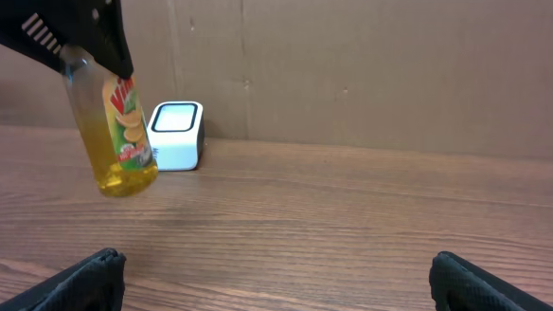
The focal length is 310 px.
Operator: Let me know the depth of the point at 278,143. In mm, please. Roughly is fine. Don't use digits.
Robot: Six hundred thirty-six millimetres.
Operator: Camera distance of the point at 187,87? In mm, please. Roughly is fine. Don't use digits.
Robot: Six hundred thirty-six millimetres.
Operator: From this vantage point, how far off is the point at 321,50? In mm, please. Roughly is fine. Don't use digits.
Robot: Five hundred fifty-eight millimetres.
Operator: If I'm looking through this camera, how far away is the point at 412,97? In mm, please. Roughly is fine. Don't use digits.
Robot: Five hundred sixty-three millimetres.
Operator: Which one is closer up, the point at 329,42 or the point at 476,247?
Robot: The point at 476,247.
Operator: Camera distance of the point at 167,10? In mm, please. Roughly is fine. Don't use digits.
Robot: Five hundred seventy-eight millimetres.
